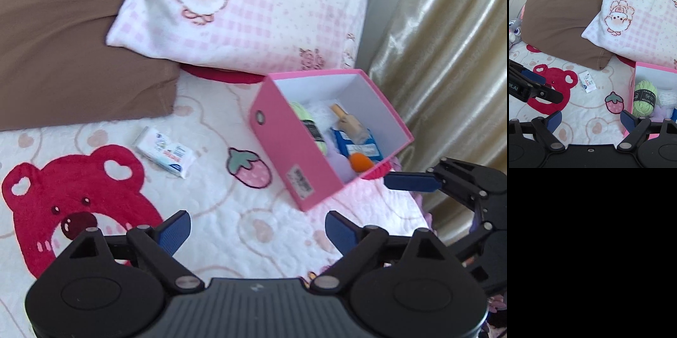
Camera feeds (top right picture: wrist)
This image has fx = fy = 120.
distance camera to pixel (616, 39): 15.5 inches.
camera distance difference the bedspread seen at (579, 110) vs pixel (639, 108): 3.2 inches.
the checked pillow seen at (654, 29) range from camera: 14.4 inches.
line length the bedspread seen at (579, 110) to the checked pillow seen at (654, 29): 16.0 inches.
nearer of pixel (551, 108) and pixel (546, 78): Pixel (551, 108).
the brown pillow seen at (562, 24) distance from lens: 18.9 inches.
dist the brown pillow seen at (562, 24) to pixel (551, 108): 14.7 inches.
farther from camera (pixel (525, 157) vs pixel (588, 89)): Pixel (588, 89).
